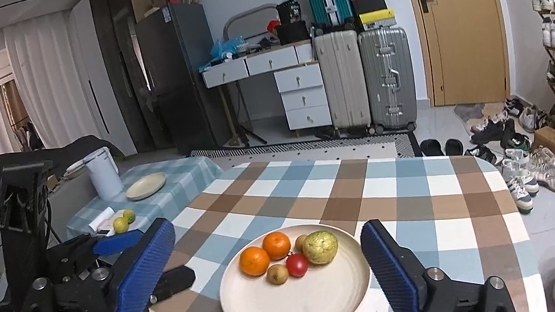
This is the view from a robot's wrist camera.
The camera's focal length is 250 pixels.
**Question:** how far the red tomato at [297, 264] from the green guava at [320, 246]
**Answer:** 0.039 m.

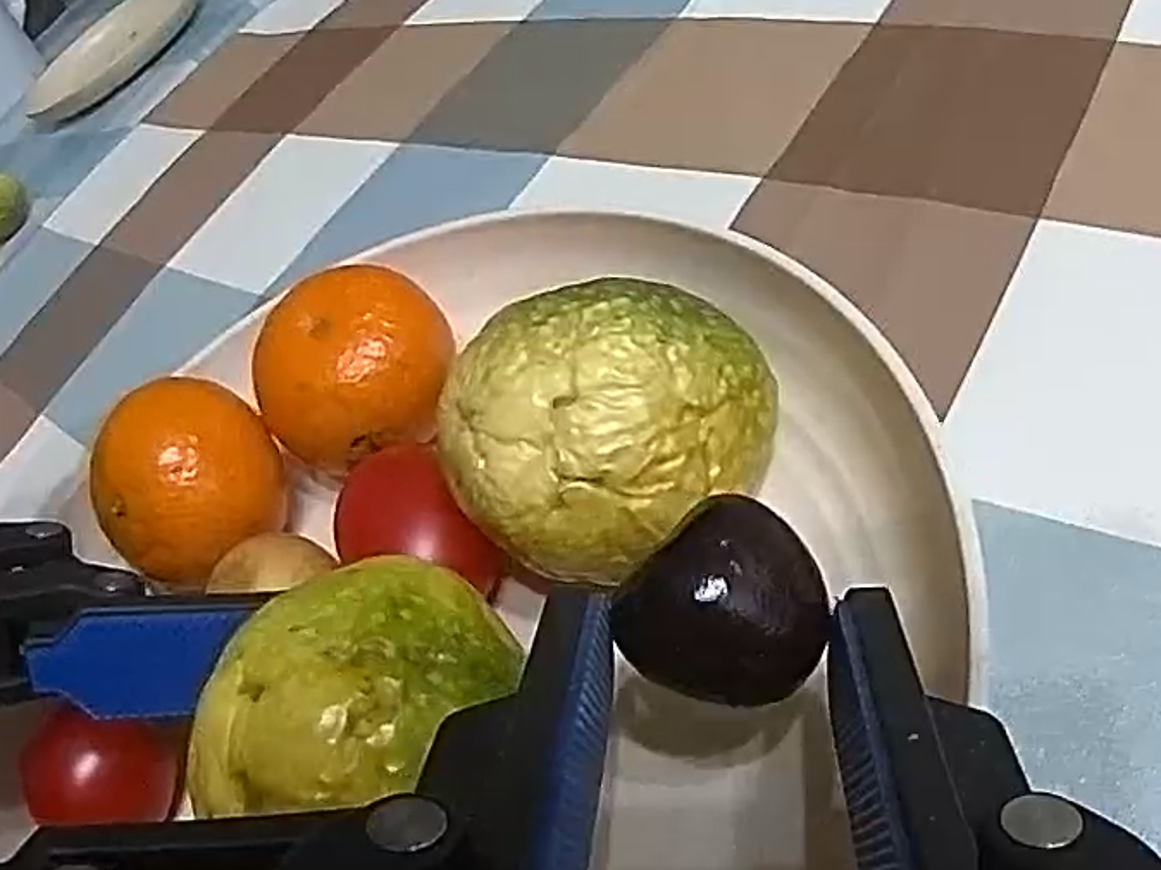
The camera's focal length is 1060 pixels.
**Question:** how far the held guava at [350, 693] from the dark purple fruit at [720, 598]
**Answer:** 0.044 m.

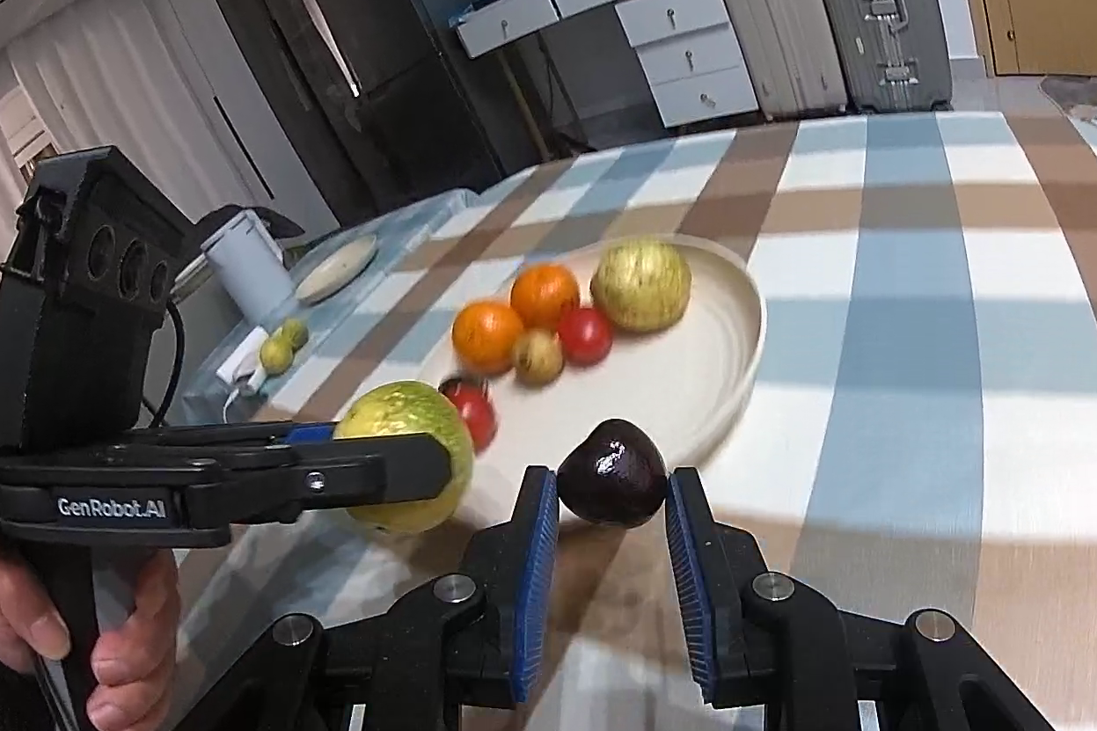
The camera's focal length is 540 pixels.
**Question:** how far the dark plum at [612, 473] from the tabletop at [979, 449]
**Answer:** 0.148 m.

